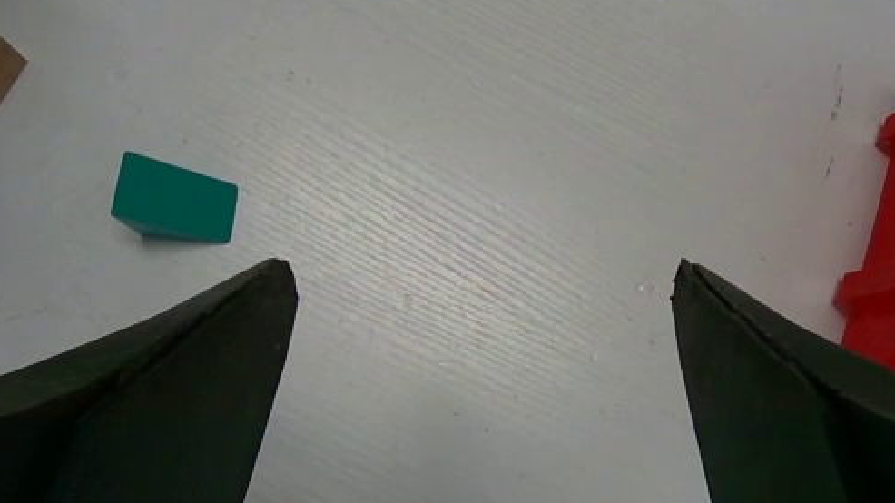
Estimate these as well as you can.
Prompt: Where, left or right, would the teal block @ column 167, row 200 be in a top-bottom flipped copy of the picture?
Response: left

Prompt: Which edge of the photo, right or left, is the teal block @ column 167, row 200 farther from?
Response: right

